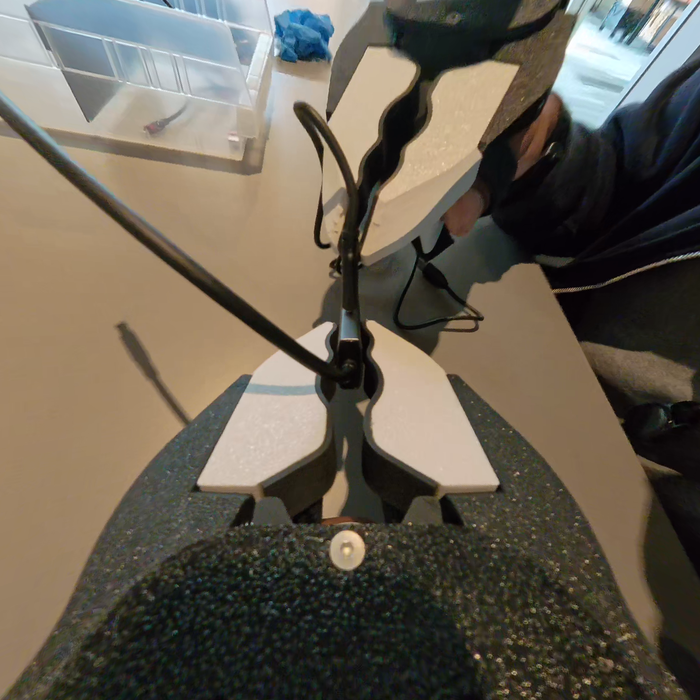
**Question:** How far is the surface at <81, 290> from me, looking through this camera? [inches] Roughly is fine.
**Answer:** 8 in.

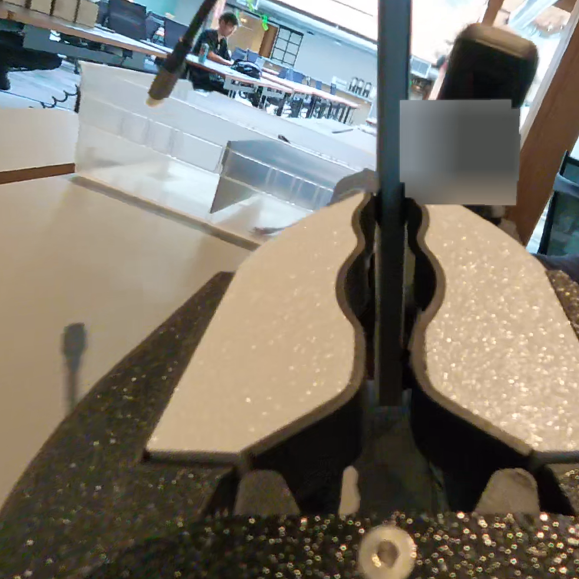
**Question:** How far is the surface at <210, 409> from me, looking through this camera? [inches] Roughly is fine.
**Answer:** 3 in.

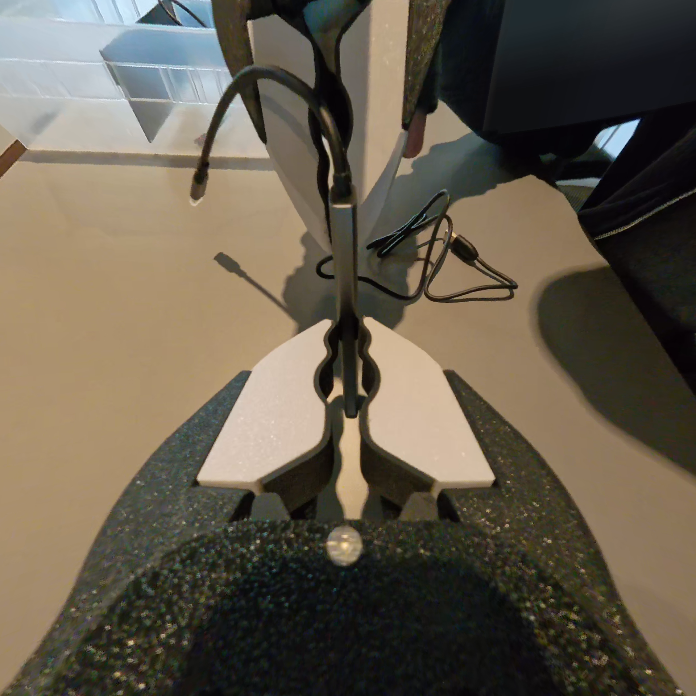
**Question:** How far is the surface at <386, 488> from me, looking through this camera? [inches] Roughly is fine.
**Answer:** 3 in.

